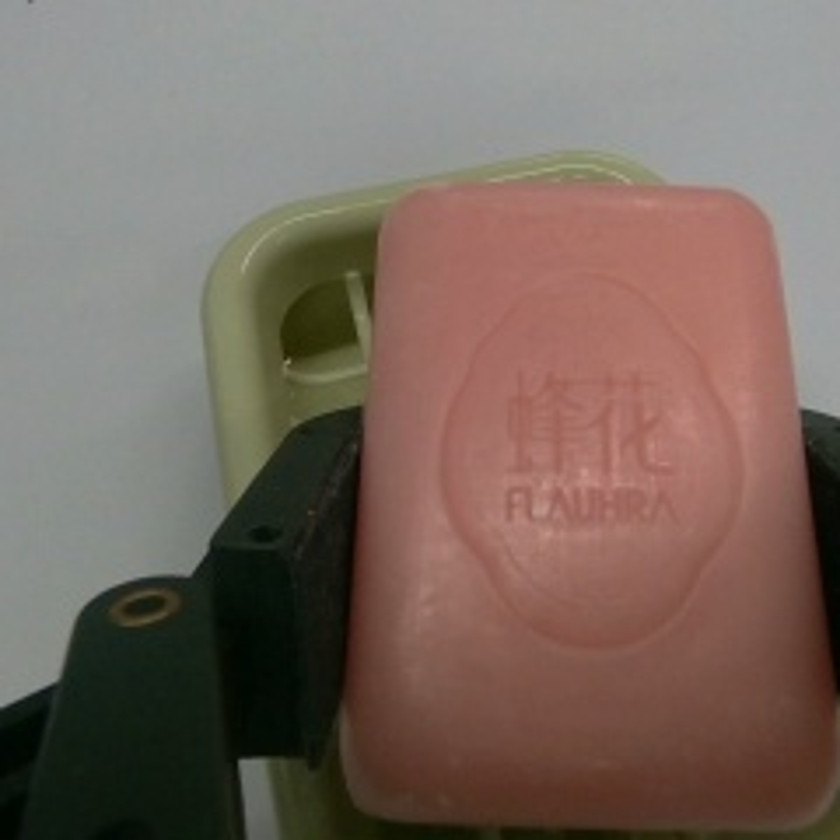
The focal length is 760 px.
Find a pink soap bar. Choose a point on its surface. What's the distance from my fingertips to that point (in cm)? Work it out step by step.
Where the fingertips would meet: at (555, 470), depth ≈ 11.4 cm
Pink soap bar: at (589, 684), depth ≈ 7.5 cm
Ahead = object depth − fingertip depth = 7.5 − 11.4 = -3.9 cm
Right of the fingertips ≈ 0.0 cm
Down from the fingertips ≈ 1.9 cm
Distance = √(ahead² + right² + down²) = √((-3.9)² + 0.0² + 1.9²) = 4.3 cm
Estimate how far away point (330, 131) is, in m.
0.176
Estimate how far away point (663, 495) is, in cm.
8.1
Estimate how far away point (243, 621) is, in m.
0.069
